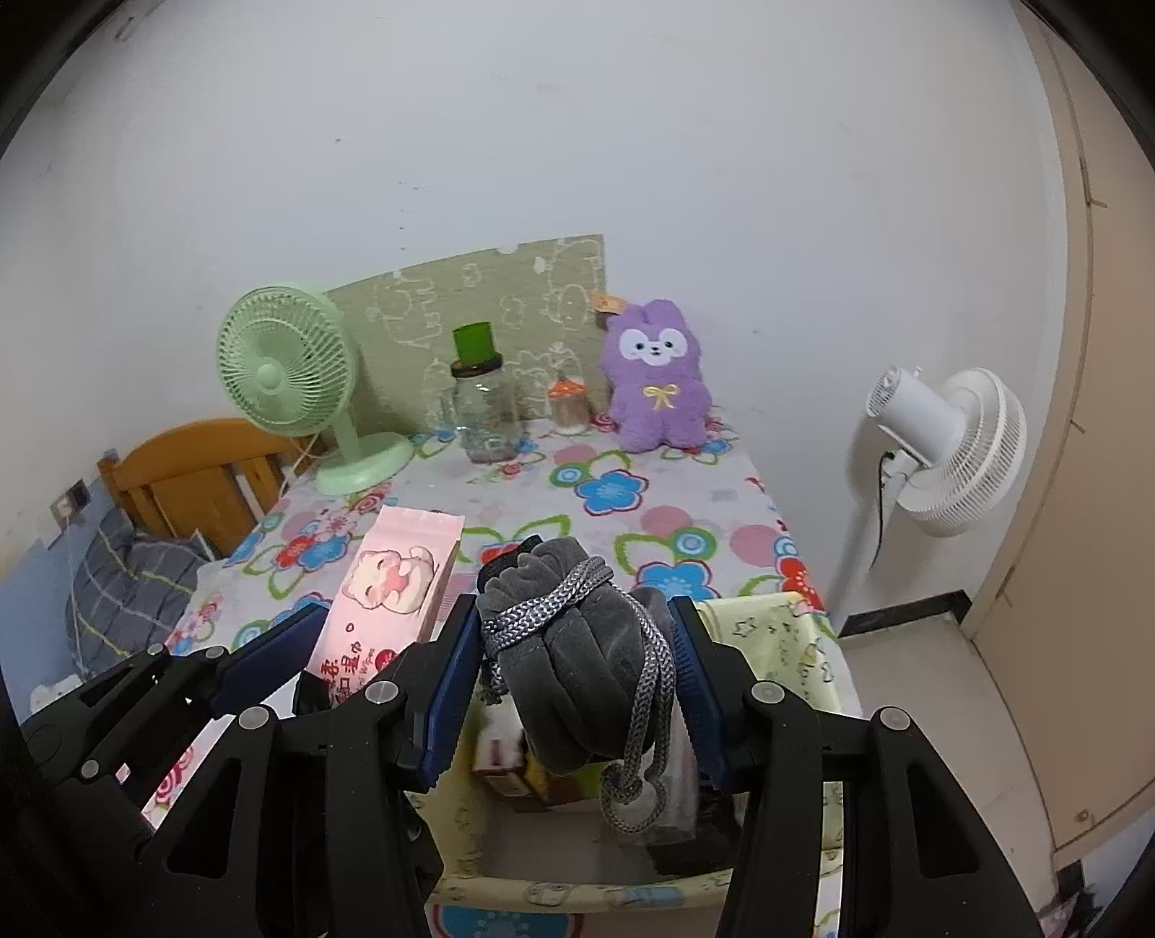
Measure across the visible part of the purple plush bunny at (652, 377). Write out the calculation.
True size ≈ 11.9 cm
Opposite edges: (612, 384), (699, 369)
Apparent size = √((699 - 612)² + (384 - 369)²) = 88 px
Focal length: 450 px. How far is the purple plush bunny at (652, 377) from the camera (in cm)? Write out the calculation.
Depth = focal length · true size / apparent size = 450 · 11.9 / 88 = 60.9 cm
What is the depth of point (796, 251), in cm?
54.3
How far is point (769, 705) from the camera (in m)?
0.071
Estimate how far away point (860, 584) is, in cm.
71.4
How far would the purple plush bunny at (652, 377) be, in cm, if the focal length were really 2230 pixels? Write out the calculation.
Depth = focal length · true size / apparent size = 2230 · 11.9 / 88 = 301.6 cm
